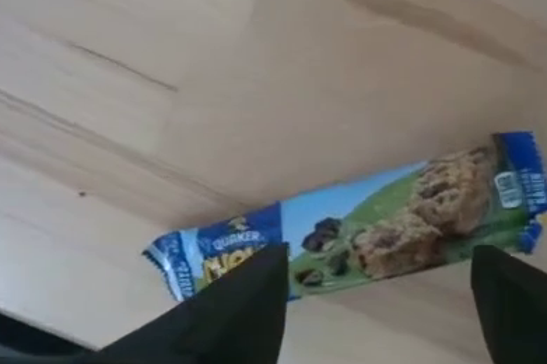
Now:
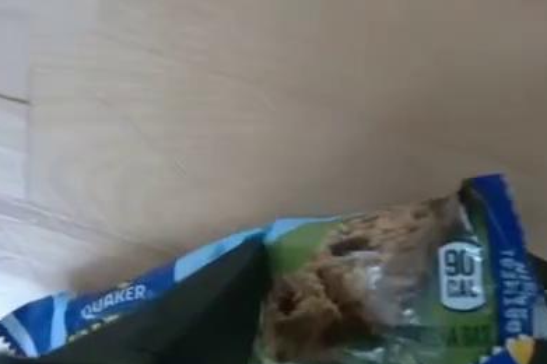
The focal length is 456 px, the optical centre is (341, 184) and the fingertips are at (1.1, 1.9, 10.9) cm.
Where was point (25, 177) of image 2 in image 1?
[159, 139]
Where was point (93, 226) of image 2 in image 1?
[199, 181]
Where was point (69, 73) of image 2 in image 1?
[210, 74]
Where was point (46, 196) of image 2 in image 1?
[170, 156]
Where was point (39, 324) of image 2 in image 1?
[174, 251]
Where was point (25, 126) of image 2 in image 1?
[169, 104]
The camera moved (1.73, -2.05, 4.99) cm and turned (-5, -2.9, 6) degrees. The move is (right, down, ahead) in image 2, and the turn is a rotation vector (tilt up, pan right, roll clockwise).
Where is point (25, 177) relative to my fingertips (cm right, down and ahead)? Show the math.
Match in image 1: (159, 139)
Lens distortion: small
Without the rotation = (159, 139) rotated by (5, 2.9, -6) degrees = (178, 118)
Shift in x = 178 − 25 = 153 px
Pixels from centre = 178 − 341 = -163 px
Depth = (focal length × move right − pixels from centre × move ahead) ÷ shift = (456 × 1.73 − (-163) × 4.99) ÷ 153 = (788.88 − (-813.37)) ÷ 153 = 1602.25 ÷ 153 = 10.5 cm
Right of the camera = (x − centre x) × depth ÷ focal length = (25 − 341) × 10.5 ÷ 456 = -7.3 cm
Down from the camera = (y − centre y) × depth ÷ focal length = (177 − 184) × 10.5 ÷ 456 = -0.2 cm
Offset = (right, down, depth) − fingertips = (-7.3, -0.2, 10.5) − (1.1, 1.9, 10.9) = (-8.4, -2.1, -0.4) cm
Between the fingers? no
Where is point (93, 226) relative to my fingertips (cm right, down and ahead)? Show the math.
Match in image 1: (199, 181)
Lens distortion: small
Without the rotation = (199, 181) rotated by (5, 2.9, -6) degrees = (222, 155)
Shift in x = 222 − 93 = 129 px
Pixels from centre = 222 − 341 = -119 px
Depth = (focal length × move right − pixels from centre × move ahead) ÷ shift = (456 × 1.73 − (-119) × 4.99) ÷ 129 = (788.88 − (-593.81)) ÷ 129 = 1382.69 ÷ 129 = 10.7 cm
Right of the camera = (x − centre x) × depth ÷ focal length = (93 − 341) × 10.7 ÷ 456 = -5.8 cm
Down from the camera = (y − centre y) × depth ÷ focal length = (226 − 184) × 10.7 ÷ 456 = 1.0 cm
Offset = (right, down, depth) − fingertips = (-5.8, 1.0, 10.7) − (1.1, 1.9, 10.9) = (-6.9, -0.9, -0.2) cm
Between the fingers? no
